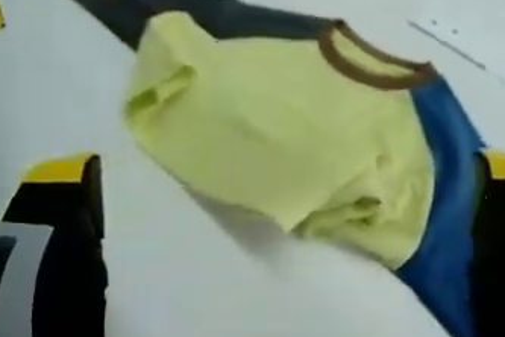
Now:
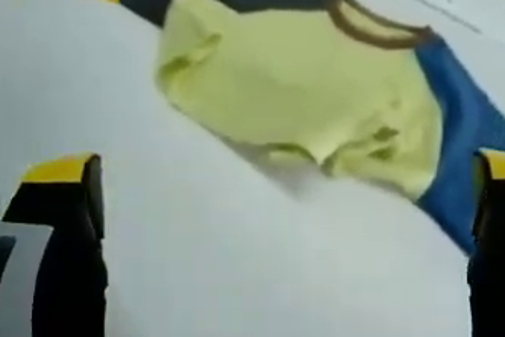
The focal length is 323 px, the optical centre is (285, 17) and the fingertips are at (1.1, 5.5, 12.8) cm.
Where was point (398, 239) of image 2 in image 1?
[372, 311]
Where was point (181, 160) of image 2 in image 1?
[142, 209]
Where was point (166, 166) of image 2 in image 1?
[126, 213]
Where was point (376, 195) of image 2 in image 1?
[354, 263]
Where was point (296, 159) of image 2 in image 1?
[267, 218]
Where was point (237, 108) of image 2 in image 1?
[207, 155]
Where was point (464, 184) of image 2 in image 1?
[453, 251]
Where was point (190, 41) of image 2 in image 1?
[160, 73]
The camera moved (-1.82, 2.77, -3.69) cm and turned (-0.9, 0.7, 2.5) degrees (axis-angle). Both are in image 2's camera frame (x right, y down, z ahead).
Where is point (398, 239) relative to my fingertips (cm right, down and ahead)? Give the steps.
Match in image 1: (372, 311)
Lens distortion: too large to triangulate
Depth ≈ 17.8 cm
Right of the camera ≈ 7.9 cm
Down from the camera ≈ 15.6 cm
From the fingertips = (right, down, depth) - fingertips = (7.9, 15.6, 17.8) - (1.1, 5.5, 12.8) = (6.8, 10.1, 5.0) cm
Between the fingers? no
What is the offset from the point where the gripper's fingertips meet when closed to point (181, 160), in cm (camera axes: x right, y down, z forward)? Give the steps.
Match in image 1: (142, 209)
Lens distortion: too large to triangulate
Depth ≈ 22.5 cm
Right of the camera ≈ -8.1 cm
Down from the camera ≈ 11.1 cm
From the fingertips = (right, down, depth) - fingertips = (-8.1, 11.1, 22.5) - (1.1, 5.5, 12.8) = (-9.2, 5.6, 9.7) cm
Between the fingers? no
